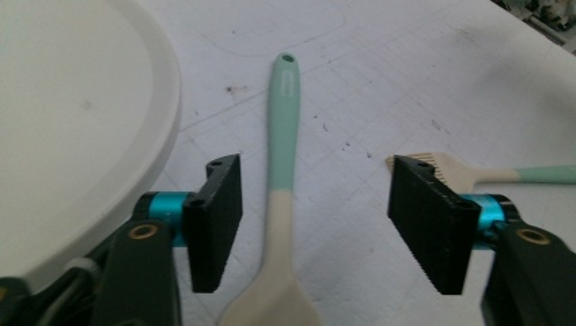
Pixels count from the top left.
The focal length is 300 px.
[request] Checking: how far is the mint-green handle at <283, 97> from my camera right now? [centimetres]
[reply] ~17.3 cm.
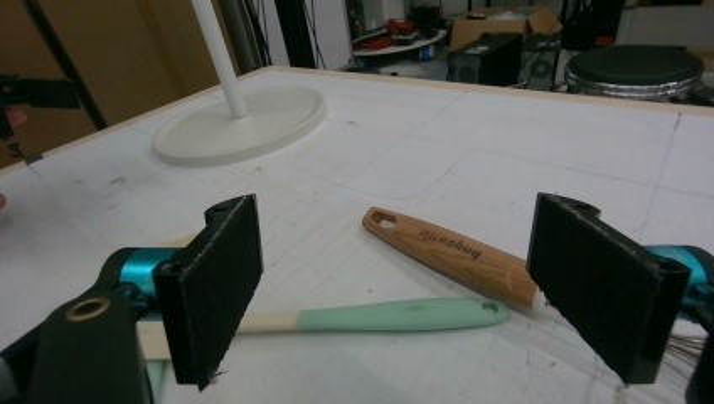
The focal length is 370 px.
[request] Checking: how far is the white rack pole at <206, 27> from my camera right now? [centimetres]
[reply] ~38.8 cm.
